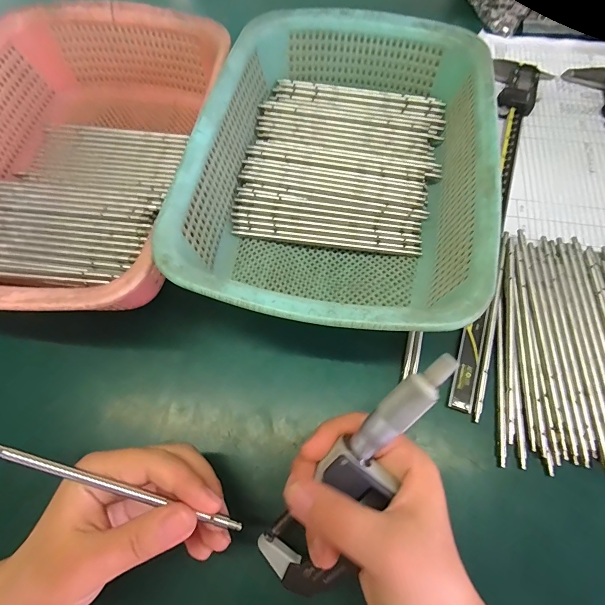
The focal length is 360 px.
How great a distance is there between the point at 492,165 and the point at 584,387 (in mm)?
171

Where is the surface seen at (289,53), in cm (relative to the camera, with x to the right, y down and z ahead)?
(-1.3, -24.1, 34.8)

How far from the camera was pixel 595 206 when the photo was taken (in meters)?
0.320

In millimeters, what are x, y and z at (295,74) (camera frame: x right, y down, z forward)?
(-7, -232, 364)

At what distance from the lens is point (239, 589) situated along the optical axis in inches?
9.17

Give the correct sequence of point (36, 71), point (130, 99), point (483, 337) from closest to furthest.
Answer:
point (483, 337) → point (36, 71) → point (130, 99)

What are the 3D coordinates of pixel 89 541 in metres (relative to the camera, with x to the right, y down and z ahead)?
(-0.102, 0.114, 0.172)

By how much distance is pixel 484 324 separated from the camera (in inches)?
11.02

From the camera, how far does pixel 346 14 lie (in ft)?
1.060

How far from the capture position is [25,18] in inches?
12.77

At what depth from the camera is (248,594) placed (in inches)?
9.09

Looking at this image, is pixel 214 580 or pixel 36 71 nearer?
pixel 214 580

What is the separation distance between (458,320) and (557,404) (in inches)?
4.57

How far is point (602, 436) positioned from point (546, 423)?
34mm

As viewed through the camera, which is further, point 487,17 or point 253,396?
point 487,17

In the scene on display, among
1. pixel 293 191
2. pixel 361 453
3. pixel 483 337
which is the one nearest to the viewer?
pixel 361 453

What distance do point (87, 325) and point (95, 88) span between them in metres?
0.269

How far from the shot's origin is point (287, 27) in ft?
1.085

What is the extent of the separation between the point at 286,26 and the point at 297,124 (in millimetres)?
85

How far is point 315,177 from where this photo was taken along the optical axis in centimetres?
32.3

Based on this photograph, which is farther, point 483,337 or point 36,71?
point 36,71

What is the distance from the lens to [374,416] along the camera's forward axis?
0.185 m

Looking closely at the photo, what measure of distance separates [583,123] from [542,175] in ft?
0.272
